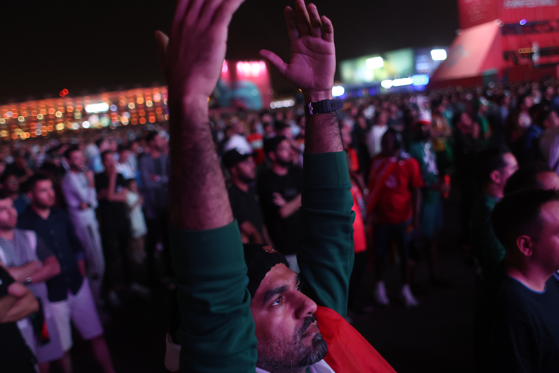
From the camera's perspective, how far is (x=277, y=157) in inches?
164

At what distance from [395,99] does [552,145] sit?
2509cm

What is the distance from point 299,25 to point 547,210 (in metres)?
1.36

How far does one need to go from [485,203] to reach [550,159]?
2.43 metres

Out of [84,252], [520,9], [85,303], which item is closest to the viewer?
[85,303]

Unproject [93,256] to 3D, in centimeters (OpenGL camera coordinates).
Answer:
(-238, -89, -544)

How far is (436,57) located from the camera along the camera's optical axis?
69.9 meters

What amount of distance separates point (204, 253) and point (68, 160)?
5.37m

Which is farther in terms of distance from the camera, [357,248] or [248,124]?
[248,124]

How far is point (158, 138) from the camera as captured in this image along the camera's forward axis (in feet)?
23.2

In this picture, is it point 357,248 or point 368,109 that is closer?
point 357,248

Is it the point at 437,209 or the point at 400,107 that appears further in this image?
the point at 400,107

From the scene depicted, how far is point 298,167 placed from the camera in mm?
4463

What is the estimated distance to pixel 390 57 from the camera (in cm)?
7668

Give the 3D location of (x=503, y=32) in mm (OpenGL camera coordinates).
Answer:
(18563, 12753, -35578)

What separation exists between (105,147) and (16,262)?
8770mm

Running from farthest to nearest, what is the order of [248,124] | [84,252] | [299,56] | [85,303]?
[248,124] > [84,252] > [85,303] > [299,56]

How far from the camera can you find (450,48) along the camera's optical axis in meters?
41.5

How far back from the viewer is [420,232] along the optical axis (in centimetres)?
509

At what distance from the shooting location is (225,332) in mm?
836

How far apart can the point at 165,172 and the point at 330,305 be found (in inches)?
226

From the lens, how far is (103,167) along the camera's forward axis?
26.0ft

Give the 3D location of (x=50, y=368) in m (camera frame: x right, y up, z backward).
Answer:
(-2.38, -1.89, -4.41)
